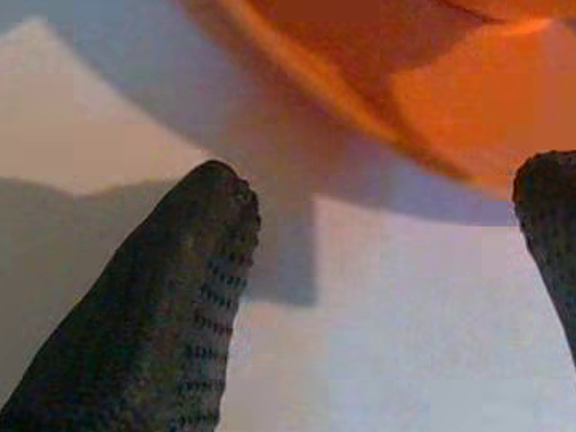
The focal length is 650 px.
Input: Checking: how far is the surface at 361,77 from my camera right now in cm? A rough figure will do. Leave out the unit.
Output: 14
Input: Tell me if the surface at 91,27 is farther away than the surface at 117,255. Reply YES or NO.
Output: YES
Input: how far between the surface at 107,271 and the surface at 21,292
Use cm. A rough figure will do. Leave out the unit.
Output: 4
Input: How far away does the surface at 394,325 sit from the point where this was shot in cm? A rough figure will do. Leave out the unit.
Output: 13
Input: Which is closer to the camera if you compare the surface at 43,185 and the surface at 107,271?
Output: surface at 107,271
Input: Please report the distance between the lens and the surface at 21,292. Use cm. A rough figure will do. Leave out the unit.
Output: 10
